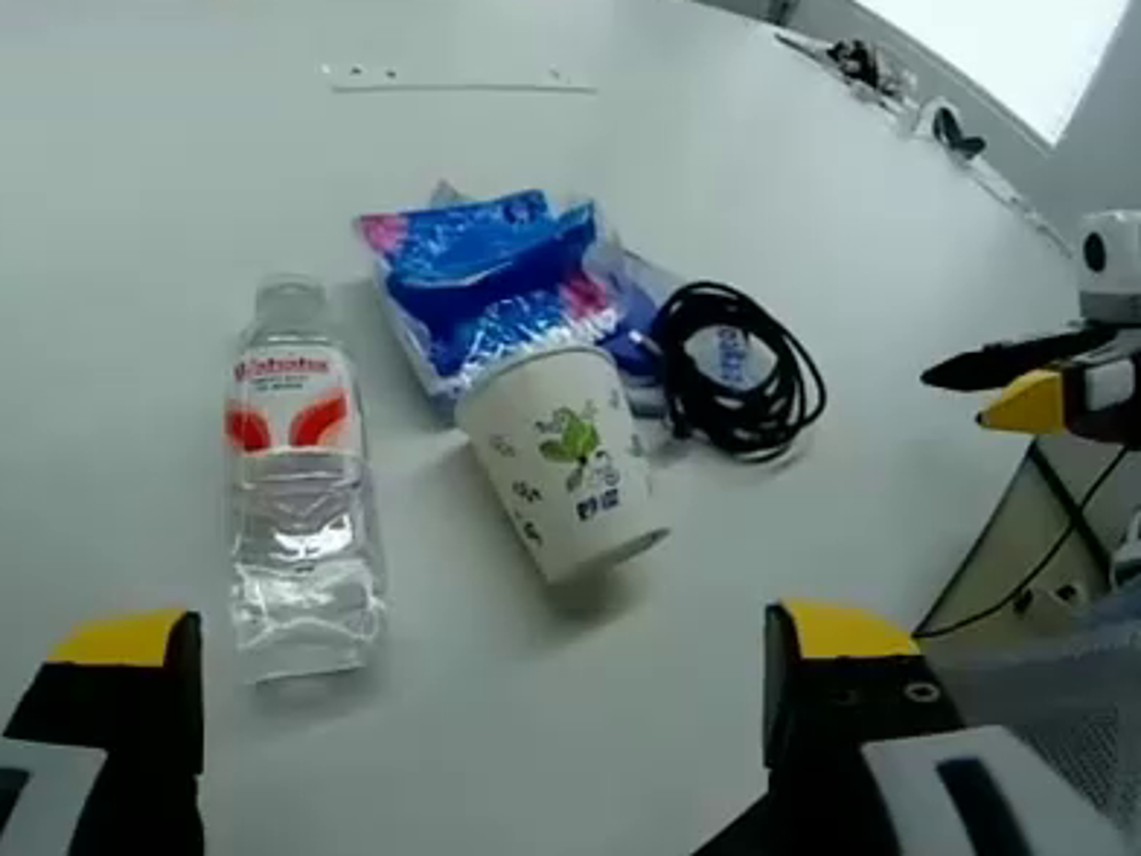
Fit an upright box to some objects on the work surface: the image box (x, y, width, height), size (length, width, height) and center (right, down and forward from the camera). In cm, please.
- clear plastic water bottle: [224, 277, 160, 401]; [15.3, 4.9, 5.6]; [-10.2, 1.5, 21.4] cm
- white paper cup: [457, 346, 212, 236]; [8.1, 5.7, 6.2]; [-0.8, 2.3, 24.5] cm

